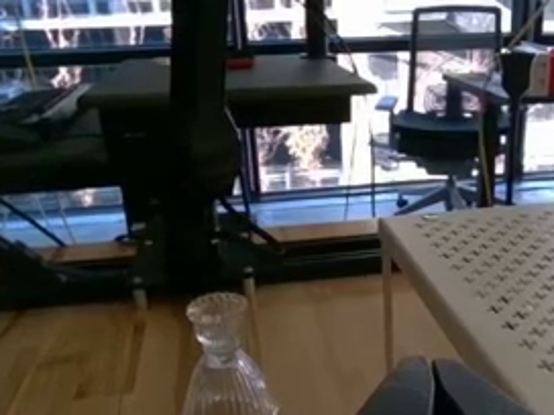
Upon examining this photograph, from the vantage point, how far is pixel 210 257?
693 millimetres

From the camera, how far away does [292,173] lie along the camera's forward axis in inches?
141.98

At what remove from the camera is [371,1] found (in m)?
3.46

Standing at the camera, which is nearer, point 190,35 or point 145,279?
point 190,35

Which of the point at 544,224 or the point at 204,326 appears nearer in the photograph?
the point at 544,224

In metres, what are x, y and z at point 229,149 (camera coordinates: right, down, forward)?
(-0.042, -0.054, 0.652)

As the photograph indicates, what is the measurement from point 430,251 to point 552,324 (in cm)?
9.8

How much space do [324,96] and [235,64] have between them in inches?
14.85

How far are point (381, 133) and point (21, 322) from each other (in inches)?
120.08

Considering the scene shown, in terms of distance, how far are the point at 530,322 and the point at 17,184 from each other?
38.41 inches

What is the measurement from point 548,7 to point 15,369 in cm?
351.9

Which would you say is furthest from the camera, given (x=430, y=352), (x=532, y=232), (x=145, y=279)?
(x=145, y=279)

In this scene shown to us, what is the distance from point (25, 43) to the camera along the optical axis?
137.88 inches

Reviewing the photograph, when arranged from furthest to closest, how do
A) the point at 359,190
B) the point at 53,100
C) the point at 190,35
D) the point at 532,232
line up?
the point at 359,190 > the point at 53,100 > the point at 190,35 > the point at 532,232

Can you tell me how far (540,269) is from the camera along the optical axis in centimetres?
30.4

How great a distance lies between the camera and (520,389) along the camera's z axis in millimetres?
211

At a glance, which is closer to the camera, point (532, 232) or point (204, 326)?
point (532, 232)

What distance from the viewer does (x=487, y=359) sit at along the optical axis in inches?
9.20

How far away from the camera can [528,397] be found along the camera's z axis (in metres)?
0.20

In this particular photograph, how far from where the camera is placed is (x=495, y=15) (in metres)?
3.32

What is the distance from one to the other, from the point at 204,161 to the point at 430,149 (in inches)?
98.58

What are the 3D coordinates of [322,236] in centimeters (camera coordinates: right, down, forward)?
(5.8, 3.7, 80.5)

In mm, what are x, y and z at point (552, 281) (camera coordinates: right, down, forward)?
(128, 34, 290)
